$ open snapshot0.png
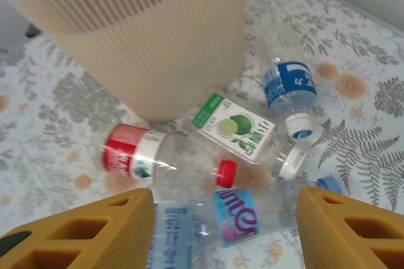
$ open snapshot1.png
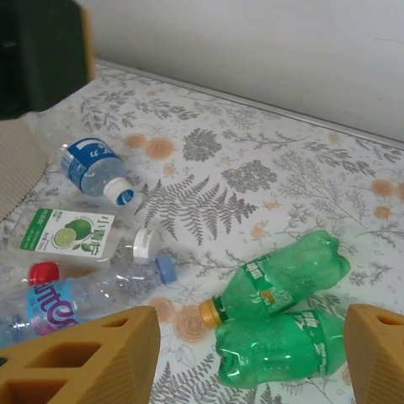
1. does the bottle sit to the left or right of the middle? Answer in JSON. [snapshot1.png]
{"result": "right"}
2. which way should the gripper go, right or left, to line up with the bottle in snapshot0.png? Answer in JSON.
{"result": "right"}
